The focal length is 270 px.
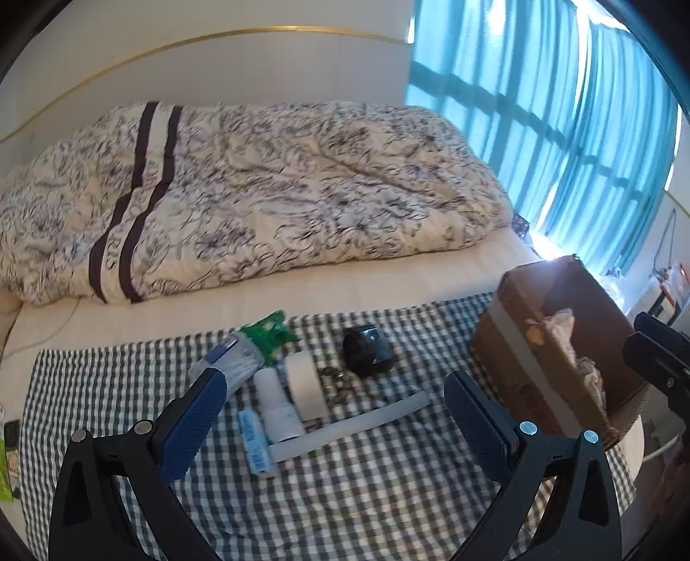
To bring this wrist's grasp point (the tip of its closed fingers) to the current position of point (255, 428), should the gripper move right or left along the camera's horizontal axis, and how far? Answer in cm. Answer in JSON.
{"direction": "left", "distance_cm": 8.2}

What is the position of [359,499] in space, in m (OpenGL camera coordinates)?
(0.027, -0.221, -0.228)

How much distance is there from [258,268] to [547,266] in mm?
465

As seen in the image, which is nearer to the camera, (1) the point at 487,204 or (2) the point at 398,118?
(1) the point at 487,204

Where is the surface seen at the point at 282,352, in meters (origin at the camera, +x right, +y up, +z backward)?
(-0.074, -0.079, -0.364)

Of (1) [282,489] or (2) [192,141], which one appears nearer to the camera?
(1) [282,489]

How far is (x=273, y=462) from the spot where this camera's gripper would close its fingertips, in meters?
0.176

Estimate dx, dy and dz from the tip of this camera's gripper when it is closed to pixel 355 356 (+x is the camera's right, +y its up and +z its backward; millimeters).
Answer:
(27, -42, -207)

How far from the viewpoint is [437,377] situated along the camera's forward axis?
33.3cm

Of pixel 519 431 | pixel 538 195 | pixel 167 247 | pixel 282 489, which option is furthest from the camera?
pixel 538 195

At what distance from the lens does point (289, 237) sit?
0.443 meters

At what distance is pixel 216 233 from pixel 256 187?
0.586ft

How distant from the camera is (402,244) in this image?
48.9cm

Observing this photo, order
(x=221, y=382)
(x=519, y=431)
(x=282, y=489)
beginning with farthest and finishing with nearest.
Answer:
1. (x=282, y=489)
2. (x=221, y=382)
3. (x=519, y=431)

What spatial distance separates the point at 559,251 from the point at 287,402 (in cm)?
239.0

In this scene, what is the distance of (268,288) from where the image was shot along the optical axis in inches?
17.84

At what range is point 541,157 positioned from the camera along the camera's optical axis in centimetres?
131.6

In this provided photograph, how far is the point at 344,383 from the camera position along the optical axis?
0.328 meters

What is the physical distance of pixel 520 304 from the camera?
0.851 feet

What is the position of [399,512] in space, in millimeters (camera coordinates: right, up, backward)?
(72, -240, -217)

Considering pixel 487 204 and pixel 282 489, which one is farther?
pixel 487 204

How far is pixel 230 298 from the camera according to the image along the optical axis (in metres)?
0.436

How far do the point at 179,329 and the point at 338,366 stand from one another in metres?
0.264

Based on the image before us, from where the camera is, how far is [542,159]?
132.9 centimetres

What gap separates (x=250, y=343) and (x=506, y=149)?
1891 mm

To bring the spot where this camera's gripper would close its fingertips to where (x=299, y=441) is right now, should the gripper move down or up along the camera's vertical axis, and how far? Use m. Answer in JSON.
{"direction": "down", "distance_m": 0.123}

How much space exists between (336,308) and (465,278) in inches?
10.81
